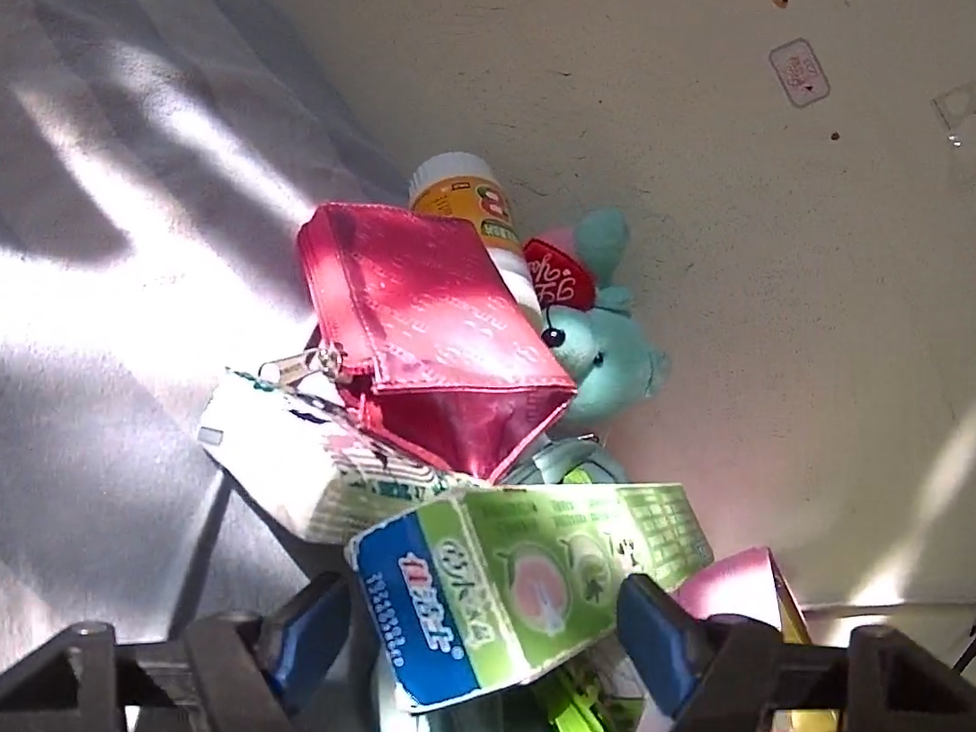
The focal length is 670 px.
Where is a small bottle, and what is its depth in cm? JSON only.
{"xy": [450, 182], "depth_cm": 30.5}
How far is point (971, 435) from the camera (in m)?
0.38
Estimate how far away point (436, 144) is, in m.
0.34
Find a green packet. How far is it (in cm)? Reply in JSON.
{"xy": [485, 588], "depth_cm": 12.1}
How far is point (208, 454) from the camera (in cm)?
16.9
